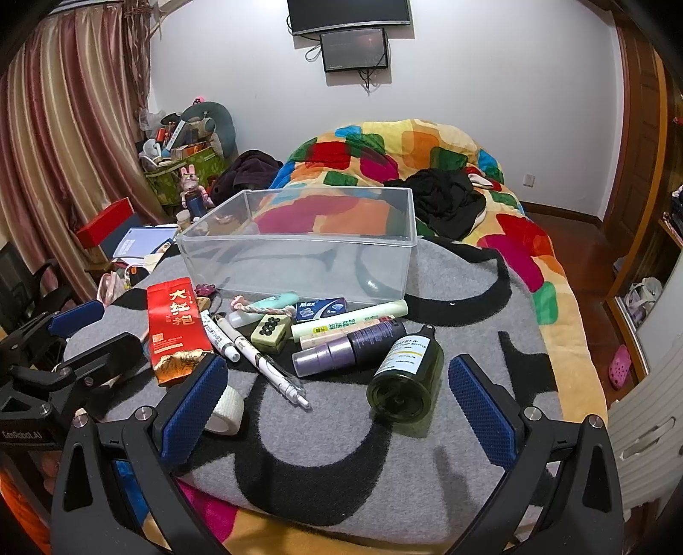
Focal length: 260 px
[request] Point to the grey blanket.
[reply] 468,333
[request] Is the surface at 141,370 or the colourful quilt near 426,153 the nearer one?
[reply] the surface at 141,370
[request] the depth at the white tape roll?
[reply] about 14.4 centimeters
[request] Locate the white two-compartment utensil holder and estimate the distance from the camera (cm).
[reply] There isn't a white two-compartment utensil holder in this view.
